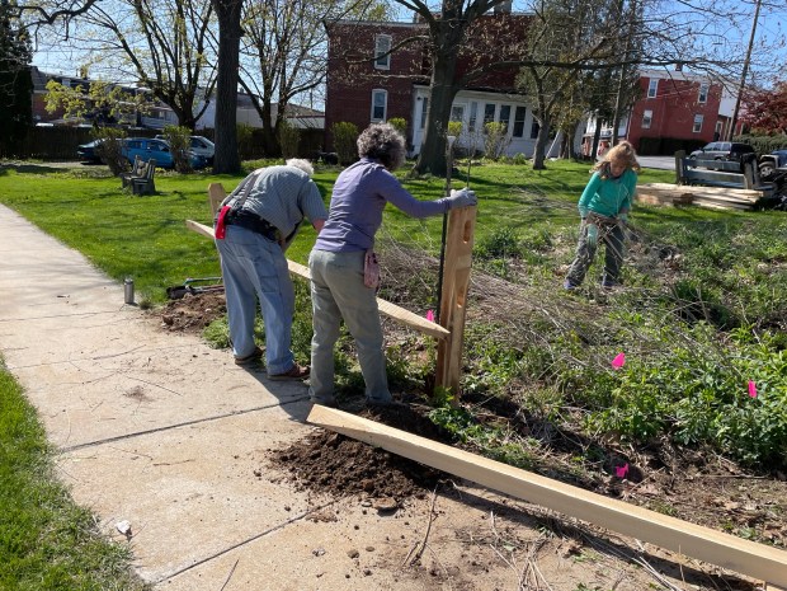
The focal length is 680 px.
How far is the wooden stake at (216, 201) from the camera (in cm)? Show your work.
Edges: (210, 183), (214, 218)
Physical span ≈ 32.6 cm
Span in pixels = √((214 − 210)² + (218 − 183)²) = 35 px
Depth = focal length × physical span / span in pixels = 680 × 32.6 / 35 = 633.4 cm
